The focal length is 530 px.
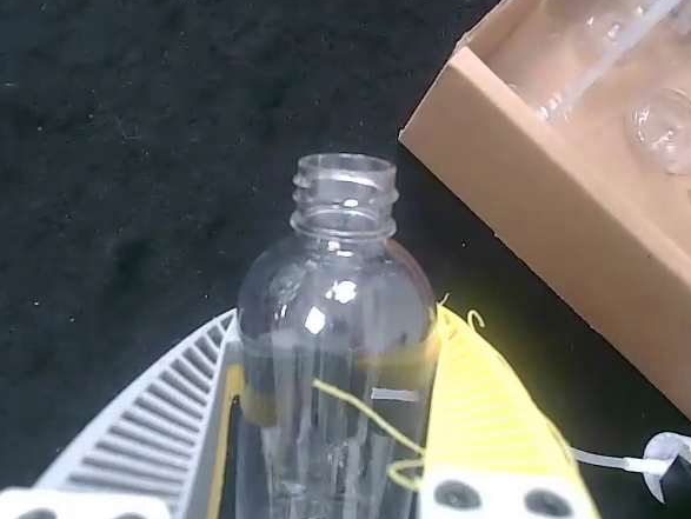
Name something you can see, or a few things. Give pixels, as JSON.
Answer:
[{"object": "clear bottle", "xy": [341, 246]}]

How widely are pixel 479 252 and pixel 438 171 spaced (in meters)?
0.036

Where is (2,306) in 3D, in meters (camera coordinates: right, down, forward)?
(-0.113, 0.016, 0.174)

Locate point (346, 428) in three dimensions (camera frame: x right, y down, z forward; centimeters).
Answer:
(0.0, 3.3, 10.5)

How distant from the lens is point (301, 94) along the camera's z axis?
0.213 metres

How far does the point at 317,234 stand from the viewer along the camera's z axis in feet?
0.354

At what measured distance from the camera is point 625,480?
0.661 feet

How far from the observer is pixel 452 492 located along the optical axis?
0.079 meters

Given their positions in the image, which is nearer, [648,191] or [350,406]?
[350,406]

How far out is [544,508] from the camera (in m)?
0.080

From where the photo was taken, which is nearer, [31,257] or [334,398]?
[334,398]

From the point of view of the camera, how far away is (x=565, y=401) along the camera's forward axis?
0.205 m

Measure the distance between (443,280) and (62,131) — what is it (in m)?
0.152

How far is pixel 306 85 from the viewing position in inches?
8.44

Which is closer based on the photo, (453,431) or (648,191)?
(453,431)

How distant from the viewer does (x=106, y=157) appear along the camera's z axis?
192 millimetres

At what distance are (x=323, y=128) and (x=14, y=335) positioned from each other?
0.434ft

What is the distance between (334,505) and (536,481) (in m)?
0.044
